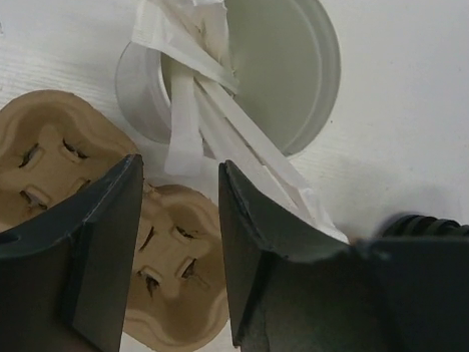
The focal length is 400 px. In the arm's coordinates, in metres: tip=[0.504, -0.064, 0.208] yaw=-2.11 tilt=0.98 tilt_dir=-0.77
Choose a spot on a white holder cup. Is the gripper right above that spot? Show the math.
White holder cup: pixel (285, 47)
Going straight down, the gripper lands at: (115, 153)
Error right in the image ≈ 0.087 m
Error up in the image ≈ 0.068 m
Image right, in the arm's axes = (cos(yaw), sin(yaw)) = (cos(-2.11), sin(-2.11)) = (-0.513, -0.858)
Image up, in the arm's axes = (-sin(yaw), cos(yaw)) = (0.858, -0.513)
Move = error right × image right + error up × image up = 0.087 × (-0.513, -0.858) + 0.068 × (0.858, -0.513) = (0.014, -0.110) m
Target = tip + move = (0.504, -0.064) + (0.014, -0.110) = (0.518, -0.174) m
Length of the move = √(0.014² + (-0.110)²) = 0.111 m
Lined up (within 0.02 m)? 0.111 ≥ 0.02, so no
